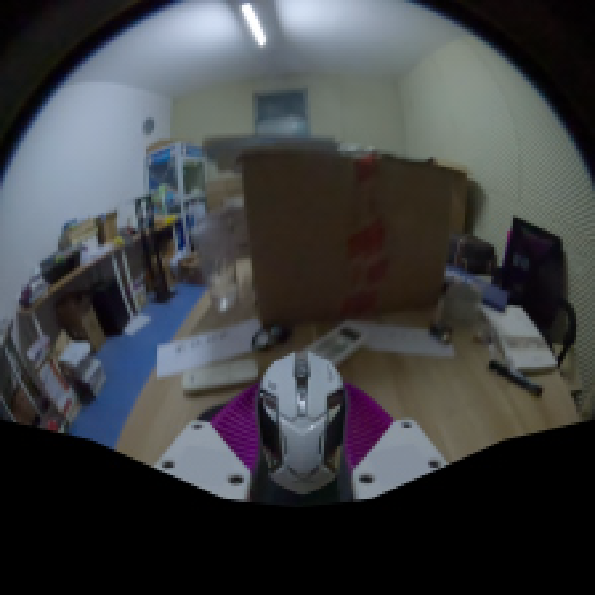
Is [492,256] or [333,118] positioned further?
[333,118]

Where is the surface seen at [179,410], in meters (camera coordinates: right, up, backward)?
(-0.166, -0.159, -0.266)

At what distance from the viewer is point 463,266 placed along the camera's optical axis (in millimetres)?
1472

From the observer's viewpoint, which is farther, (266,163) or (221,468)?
(266,163)

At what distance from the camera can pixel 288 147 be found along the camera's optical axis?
1.088 ft

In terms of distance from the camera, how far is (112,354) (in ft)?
4.406

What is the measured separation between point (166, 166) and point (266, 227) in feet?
10.782

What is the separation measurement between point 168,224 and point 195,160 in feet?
4.075

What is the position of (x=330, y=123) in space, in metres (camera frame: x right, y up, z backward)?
(0.513, 2.712, -2.854)

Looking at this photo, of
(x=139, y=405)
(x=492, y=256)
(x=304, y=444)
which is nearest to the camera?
(x=304, y=444)

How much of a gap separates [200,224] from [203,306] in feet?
0.667

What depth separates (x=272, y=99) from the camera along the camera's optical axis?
268.5 centimetres

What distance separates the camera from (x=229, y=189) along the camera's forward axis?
2.985 metres

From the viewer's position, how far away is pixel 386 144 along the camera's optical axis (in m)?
2.930

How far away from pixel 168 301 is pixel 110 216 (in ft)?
3.697

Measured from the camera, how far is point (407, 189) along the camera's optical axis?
350mm

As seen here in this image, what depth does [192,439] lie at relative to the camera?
7.9 centimetres

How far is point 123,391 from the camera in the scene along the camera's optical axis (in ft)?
3.400

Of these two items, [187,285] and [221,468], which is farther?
[187,285]

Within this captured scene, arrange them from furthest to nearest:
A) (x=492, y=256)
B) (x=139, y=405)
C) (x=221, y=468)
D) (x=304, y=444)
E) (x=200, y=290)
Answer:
(x=200, y=290)
(x=492, y=256)
(x=139, y=405)
(x=304, y=444)
(x=221, y=468)

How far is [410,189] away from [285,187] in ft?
0.733

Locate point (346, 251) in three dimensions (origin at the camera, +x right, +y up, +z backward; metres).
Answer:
(0.084, 0.079, -0.390)

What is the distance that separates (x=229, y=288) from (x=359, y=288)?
11.35 inches
